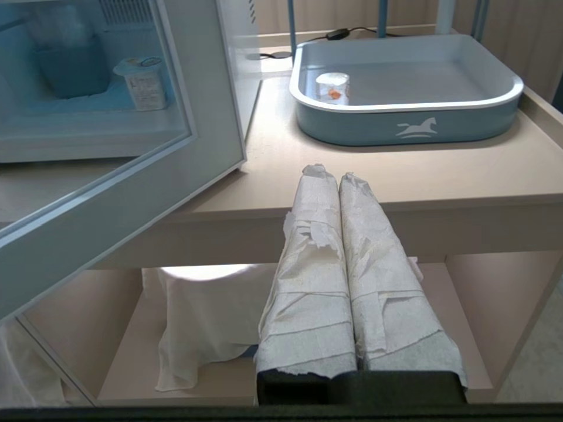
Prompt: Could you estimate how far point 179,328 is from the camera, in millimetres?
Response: 780 millimetres or so.

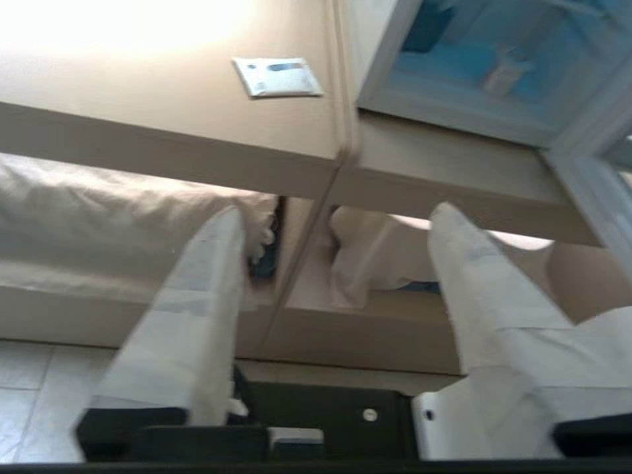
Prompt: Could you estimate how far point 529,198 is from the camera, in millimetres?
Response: 697 millimetres or so.

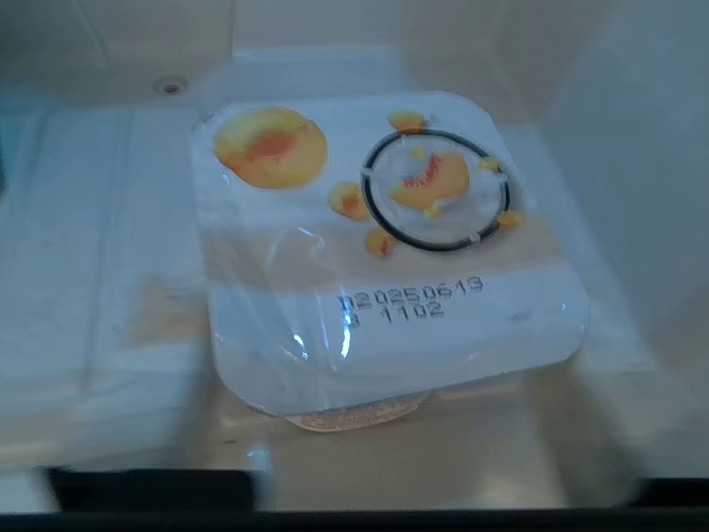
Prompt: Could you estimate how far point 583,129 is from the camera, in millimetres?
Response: 169 millimetres or so.

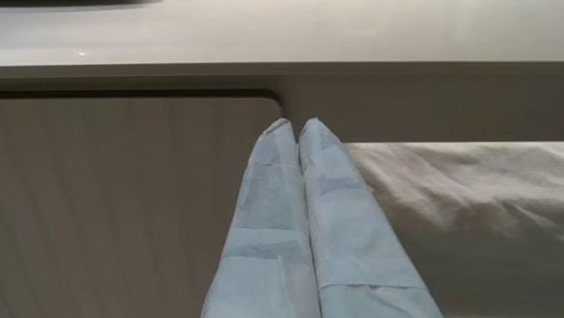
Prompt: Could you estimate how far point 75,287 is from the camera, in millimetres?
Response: 743 millimetres or so.

